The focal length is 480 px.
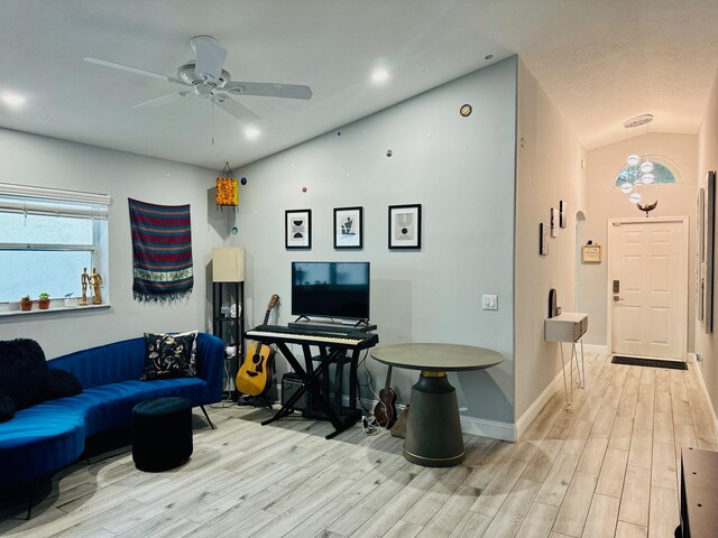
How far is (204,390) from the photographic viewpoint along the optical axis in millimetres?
3992

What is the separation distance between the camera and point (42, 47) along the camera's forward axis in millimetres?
2578

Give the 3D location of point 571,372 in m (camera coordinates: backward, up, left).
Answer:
(-5.63, -1.22, -2.50)

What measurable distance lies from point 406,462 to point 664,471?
5.50 feet

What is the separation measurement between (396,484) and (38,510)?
2.01m

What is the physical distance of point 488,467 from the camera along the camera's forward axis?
3.15 m

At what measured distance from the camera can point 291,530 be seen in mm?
2424

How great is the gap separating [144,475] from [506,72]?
3.81m

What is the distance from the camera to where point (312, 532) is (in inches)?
94.6

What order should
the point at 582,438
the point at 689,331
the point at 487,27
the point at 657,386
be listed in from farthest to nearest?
the point at 689,331
the point at 657,386
the point at 582,438
the point at 487,27

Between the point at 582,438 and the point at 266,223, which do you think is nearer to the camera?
the point at 582,438

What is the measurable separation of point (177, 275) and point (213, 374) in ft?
3.96

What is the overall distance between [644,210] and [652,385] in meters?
2.57

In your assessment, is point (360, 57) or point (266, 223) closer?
point (360, 57)

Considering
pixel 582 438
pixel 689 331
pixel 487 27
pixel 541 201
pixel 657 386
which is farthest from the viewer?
pixel 689 331

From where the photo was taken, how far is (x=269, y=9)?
2.47 meters

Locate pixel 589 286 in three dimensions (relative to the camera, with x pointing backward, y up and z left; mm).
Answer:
(-7086, -257, -3407)

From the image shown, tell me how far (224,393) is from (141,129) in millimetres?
2638

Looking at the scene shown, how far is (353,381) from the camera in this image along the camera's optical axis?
4.08m

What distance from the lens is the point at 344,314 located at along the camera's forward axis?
4.12 metres

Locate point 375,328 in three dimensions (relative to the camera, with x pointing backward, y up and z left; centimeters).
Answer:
(-414, -52, -14)

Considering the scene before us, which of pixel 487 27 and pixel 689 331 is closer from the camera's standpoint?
pixel 487 27

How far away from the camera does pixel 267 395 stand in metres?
4.70
